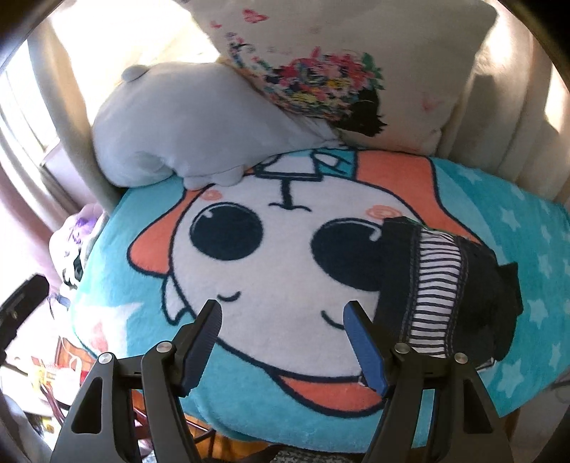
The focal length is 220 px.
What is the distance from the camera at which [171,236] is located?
0.926 feet

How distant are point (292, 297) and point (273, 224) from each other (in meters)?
0.10

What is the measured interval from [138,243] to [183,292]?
131 millimetres

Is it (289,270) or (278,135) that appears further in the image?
(278,135)

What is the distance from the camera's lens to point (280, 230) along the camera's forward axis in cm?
26.4

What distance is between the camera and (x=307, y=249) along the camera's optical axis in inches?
9.63

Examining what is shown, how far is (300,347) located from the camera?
191 millimetres

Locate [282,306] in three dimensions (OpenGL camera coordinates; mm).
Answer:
(0, -60, -214)

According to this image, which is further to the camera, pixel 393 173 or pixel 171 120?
pixel 393 173

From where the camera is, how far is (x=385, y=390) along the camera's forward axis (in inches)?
2.21

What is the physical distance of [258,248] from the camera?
10.04 inches

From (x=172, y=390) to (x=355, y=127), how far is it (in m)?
0.34

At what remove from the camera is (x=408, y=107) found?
0.20 m

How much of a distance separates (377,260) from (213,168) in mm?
263

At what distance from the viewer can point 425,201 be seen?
0.25m

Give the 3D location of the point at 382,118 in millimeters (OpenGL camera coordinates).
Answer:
(132, 169, -232)

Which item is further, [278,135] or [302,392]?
[278,135]

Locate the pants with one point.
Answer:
(449, 292)
